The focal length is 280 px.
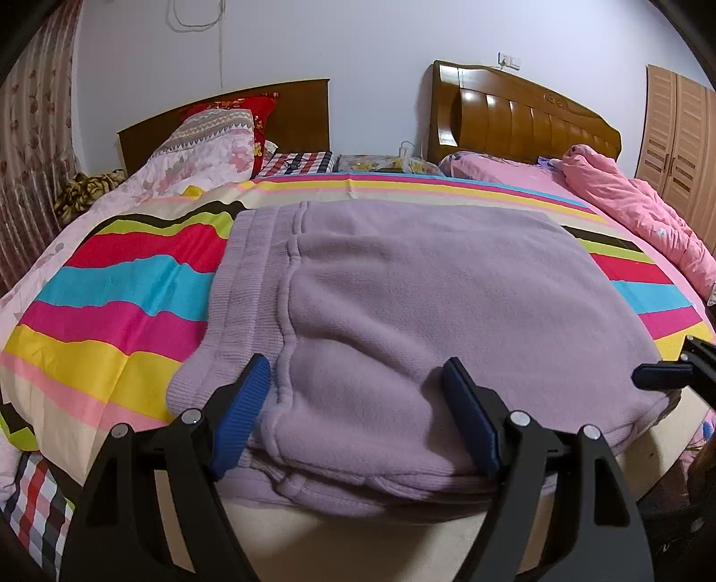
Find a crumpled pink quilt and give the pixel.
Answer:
(626,202)

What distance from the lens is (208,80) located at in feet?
3.62

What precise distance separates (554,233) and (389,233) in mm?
168

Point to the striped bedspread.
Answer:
(112,287)

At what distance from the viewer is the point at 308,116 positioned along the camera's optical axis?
133.6cm

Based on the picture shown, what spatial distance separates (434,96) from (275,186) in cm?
142.3

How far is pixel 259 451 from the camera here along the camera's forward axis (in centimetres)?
9.2

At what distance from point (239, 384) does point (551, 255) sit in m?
0.22

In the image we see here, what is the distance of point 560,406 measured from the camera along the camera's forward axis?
0.09m

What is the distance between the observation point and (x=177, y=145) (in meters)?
1.01

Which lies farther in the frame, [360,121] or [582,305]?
[360,121]

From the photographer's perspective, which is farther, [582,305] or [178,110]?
[178,110]

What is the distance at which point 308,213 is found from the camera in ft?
0.61

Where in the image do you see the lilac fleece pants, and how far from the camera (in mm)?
[424,277], 140 mm

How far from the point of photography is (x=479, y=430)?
7.1cm

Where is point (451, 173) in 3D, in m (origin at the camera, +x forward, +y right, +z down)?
(1.224, 0.468, -0.604)

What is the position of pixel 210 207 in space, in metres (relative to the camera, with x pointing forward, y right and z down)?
(0.319, -0.195, -0.116)

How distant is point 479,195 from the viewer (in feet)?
1.40
